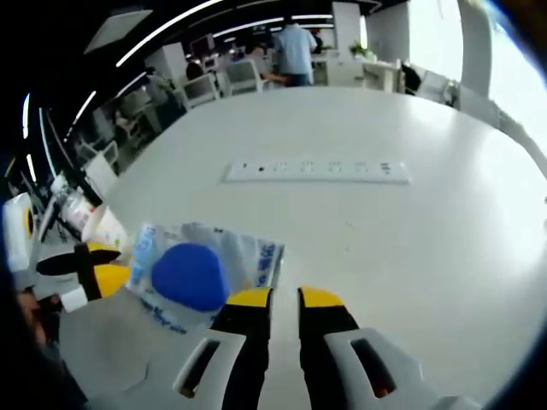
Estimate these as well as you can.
closer one? point [311, 278] / point [297, 170]
point [311, 278]
For this image, determine the depth of the packet @ [248, 255].
approximately 17.8 cm
Could you estimate how far point [197, 289] is from the camera?
approximately 15.7 cm
Please report how much more distance separates the camera from point [372, 138] than from point [154, 210].
approximately 4.1 cm
Point [143, 120]: how much farther than point [149, 170]?
approximately 233.3 cm
